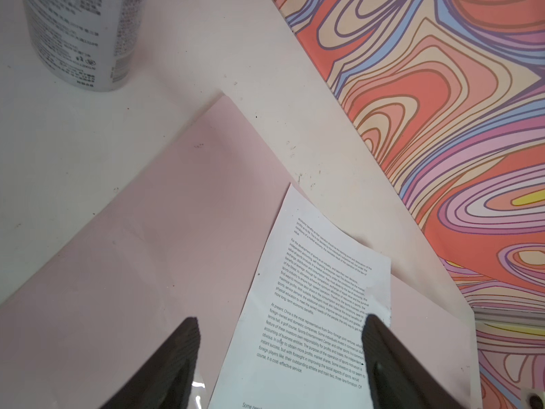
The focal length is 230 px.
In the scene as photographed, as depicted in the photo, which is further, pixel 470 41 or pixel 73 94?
pixel 470 41

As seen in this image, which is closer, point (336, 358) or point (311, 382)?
point (311, 382)

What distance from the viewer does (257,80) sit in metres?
0.30

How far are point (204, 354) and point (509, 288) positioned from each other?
86.3 centimetres

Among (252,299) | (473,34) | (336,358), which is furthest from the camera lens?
(473,34)

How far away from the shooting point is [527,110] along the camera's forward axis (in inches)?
14.15

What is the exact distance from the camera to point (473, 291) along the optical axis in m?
0.71

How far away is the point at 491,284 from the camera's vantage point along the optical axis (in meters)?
0.65

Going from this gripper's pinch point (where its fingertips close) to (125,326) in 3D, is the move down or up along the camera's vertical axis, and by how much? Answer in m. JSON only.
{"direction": "down", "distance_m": 0.031}

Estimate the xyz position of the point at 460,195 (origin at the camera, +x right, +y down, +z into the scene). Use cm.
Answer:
(42.5, -1.9, 50.6)

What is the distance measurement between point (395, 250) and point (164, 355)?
1.565 ft

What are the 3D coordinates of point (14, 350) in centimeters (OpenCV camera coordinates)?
(-14.5, 7.6, 13.3)

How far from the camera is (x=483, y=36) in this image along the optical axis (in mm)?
323

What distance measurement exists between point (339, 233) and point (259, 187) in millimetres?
155

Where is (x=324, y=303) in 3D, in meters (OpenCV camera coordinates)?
(0.067, 0.119, 0.294)

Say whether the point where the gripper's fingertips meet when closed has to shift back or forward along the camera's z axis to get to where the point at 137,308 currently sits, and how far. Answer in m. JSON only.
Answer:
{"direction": "forward", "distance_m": 0.077}

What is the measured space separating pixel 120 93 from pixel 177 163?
0.07m

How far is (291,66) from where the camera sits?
0.35 metres

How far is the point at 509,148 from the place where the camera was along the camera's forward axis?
405 millimetres

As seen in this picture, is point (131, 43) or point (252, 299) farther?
point (252, 299)

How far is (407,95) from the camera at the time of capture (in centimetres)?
41.1

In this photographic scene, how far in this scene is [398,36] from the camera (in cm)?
35.9

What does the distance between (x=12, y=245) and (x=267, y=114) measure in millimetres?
255

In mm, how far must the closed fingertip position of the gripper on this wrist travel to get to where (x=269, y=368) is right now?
168

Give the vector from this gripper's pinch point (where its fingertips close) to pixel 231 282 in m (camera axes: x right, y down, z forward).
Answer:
(-0.040, 0.020, 0.127)

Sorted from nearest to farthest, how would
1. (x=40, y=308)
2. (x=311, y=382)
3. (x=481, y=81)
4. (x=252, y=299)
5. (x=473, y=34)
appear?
(x=40, y=308), (x=252, y=299), (x=311, y=382), (x=473, y=34), (x=481, y=81)

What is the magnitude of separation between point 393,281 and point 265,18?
46.7 cm
